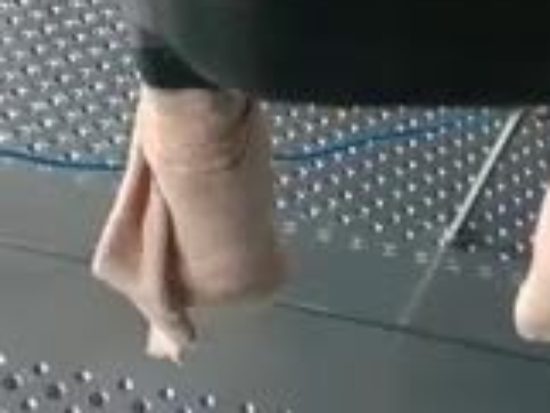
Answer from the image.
1. Estimate the camera's range to the point at <292, 319>. In mm, please.
551 mm.
2. Determine the distance from the point at <309, 390> to the point at <25, 199>. In mm, please.
183 mm.
3. distance from camera to the point at <507, 360> (mm)?
564 mm.
4. Which is the more distant of the point at <435, 213> and the point at <131, 366>?
The point at <435, 213>.
5. Find the real distance, not the image one, between the point at <292, 319> and the point at <131, 366>. In mm, please.
90 mm.
6. depth of the point at <25, 199>
In mm, please.
566 mm.
7. Is the point at <309, 390> more than 410 mm from where the picture was taken?
Yep.
8. Distance of the point at <172, 366> relative to the point at <507, 360> (mm)?
184 mm.
